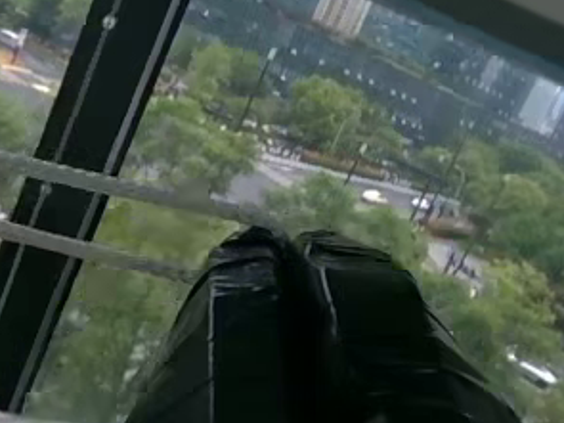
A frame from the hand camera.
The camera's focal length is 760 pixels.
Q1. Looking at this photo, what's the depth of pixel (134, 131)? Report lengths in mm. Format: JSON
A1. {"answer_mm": 858}

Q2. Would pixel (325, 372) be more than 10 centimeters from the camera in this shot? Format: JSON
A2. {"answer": false}

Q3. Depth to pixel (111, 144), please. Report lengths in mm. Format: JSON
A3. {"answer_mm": 846}

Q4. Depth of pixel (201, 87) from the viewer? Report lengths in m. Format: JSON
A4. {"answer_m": 0.867}

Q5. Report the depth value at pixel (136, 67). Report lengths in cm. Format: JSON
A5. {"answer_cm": 82.3}

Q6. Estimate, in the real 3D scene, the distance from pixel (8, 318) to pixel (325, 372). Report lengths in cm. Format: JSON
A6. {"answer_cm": 89.6}

